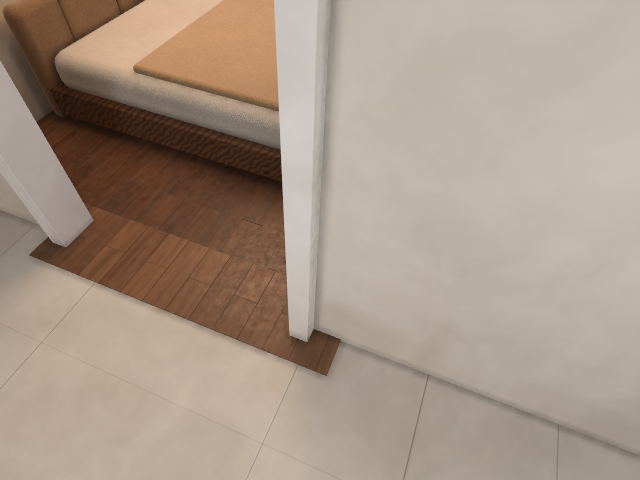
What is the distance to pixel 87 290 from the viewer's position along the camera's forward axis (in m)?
2.22

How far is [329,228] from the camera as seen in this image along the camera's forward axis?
1476 millimetres

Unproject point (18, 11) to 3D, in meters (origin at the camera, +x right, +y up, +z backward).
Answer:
(-1.860, 1.410, -2.557)

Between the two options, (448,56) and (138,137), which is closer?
(448,56)

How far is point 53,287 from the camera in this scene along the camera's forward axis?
2224mm

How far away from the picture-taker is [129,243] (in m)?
2.41

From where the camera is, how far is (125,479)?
167.8 cm

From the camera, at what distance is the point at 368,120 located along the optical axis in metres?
1.09

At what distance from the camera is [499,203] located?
3.684ft

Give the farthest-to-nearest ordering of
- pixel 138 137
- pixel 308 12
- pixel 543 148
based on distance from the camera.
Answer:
1. pixel 138 137
2. pixel 543 148
3. pixel 308 12

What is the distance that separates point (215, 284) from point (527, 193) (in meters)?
1.66

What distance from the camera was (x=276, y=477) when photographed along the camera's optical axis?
1.70 m

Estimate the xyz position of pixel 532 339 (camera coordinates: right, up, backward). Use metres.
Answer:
(0.768, -0.360, -1.499)

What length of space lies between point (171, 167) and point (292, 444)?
1951 mm

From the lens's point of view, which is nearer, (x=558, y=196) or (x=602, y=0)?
(x=602, y=0)

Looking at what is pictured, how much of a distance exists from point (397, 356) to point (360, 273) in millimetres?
613

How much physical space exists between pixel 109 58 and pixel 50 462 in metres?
2.39

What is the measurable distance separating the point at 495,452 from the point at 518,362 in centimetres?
46.1

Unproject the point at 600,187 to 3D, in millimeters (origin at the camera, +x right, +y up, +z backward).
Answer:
(664, 124, -981)

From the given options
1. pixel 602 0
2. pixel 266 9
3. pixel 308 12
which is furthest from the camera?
pixel 266 9

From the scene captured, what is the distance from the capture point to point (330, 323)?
6.560ft

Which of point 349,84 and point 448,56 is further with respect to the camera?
point 349,84

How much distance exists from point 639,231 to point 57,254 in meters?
2.63
